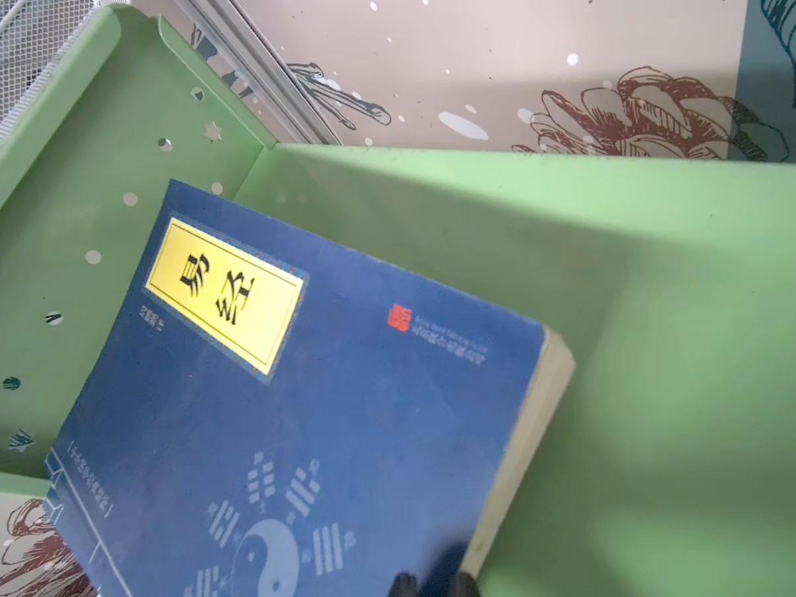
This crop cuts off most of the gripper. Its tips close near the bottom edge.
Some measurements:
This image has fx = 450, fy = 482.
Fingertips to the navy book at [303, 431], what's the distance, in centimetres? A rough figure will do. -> about 5 cm
